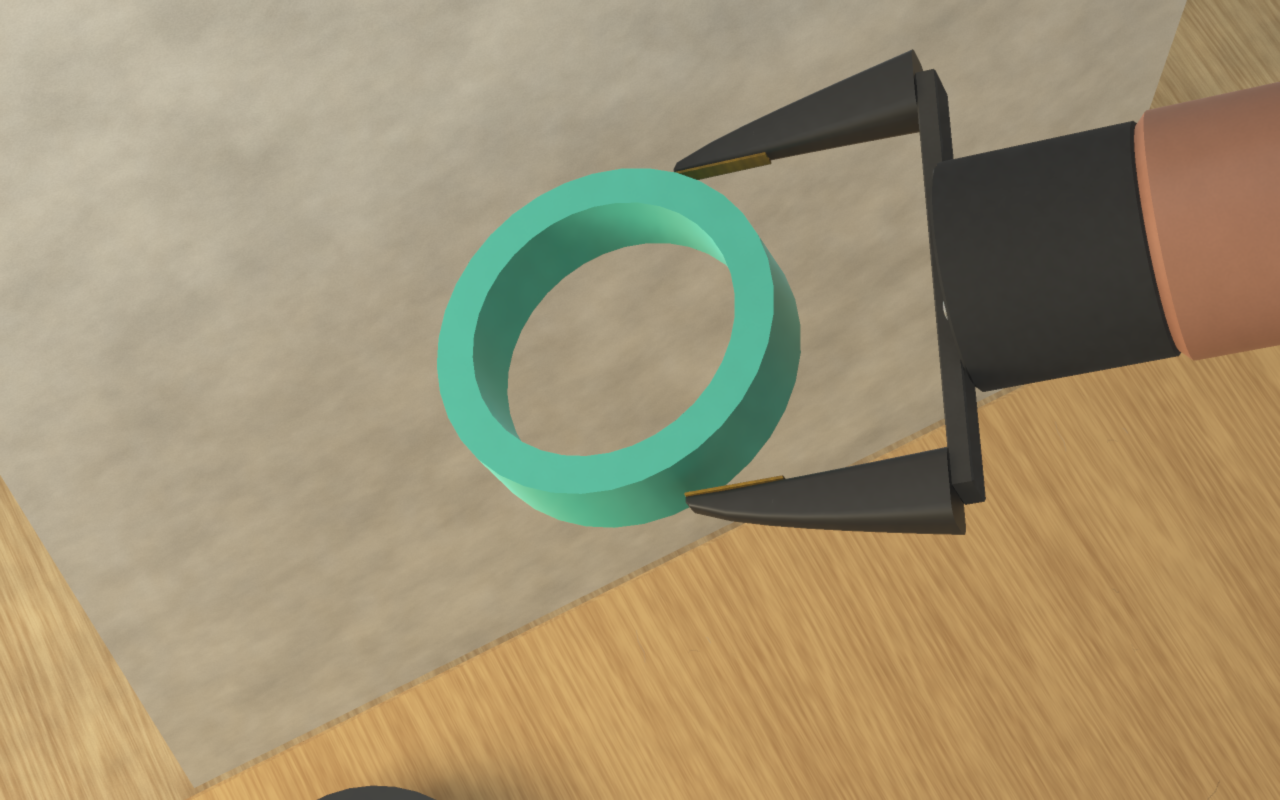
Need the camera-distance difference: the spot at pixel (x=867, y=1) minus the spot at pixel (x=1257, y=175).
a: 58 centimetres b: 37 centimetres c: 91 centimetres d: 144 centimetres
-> a: 58 centimetres
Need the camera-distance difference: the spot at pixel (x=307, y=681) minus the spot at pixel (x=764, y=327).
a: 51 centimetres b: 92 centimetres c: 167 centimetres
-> b: 92 centimetres
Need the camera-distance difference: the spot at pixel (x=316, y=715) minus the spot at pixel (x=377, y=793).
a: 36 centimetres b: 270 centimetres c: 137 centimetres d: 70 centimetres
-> d: 70 centimetres
